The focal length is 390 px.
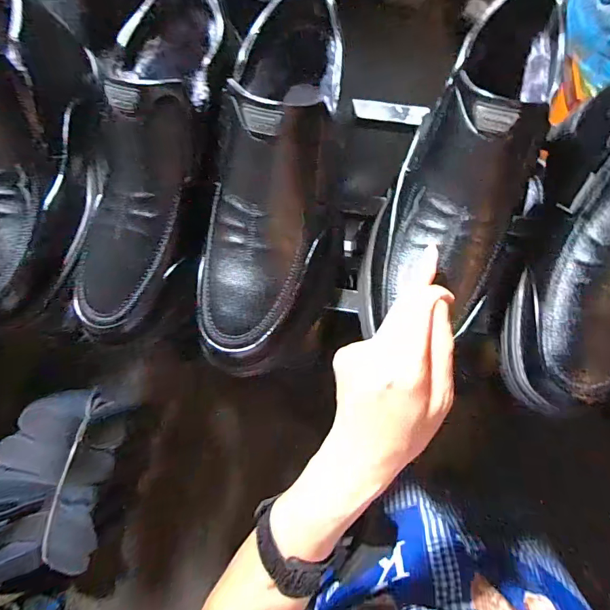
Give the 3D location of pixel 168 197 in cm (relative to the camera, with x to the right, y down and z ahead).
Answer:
(-10.4, -8.5, 30.3)

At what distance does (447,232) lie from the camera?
277 mm

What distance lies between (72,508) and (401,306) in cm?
114.4

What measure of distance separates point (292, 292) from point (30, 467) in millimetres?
1085

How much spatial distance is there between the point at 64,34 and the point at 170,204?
0.915 metres

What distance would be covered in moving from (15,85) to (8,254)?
0.425ft

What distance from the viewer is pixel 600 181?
9.99 inches

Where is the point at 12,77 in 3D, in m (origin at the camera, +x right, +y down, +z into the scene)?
(-0.218, -0.173, 0.294)

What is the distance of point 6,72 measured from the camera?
0.955 ft

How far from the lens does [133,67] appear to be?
296 mm

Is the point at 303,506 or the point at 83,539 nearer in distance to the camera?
the point at 303,506

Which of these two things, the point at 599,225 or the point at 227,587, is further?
the point at 227,587

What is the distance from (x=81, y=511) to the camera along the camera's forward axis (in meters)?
1.082

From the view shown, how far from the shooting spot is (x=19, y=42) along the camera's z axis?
301mm

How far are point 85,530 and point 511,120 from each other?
127.8 centimetres

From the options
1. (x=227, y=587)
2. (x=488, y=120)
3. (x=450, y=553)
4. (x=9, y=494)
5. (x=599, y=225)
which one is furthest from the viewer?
(x=9, y=494)

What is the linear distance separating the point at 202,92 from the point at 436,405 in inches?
10.35

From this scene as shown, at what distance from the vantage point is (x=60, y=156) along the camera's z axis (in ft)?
1.112

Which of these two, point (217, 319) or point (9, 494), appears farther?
point (9, 494)

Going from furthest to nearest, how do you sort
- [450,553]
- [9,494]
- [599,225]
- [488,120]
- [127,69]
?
1. [9,494]
2. [450,553]
3. [127,69]
4. [599,225]
5. [488,120]

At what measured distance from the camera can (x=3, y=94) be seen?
0.298m

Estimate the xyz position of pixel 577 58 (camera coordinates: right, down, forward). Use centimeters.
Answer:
(82.9, -75.5, 106.9)

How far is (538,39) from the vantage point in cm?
26.8
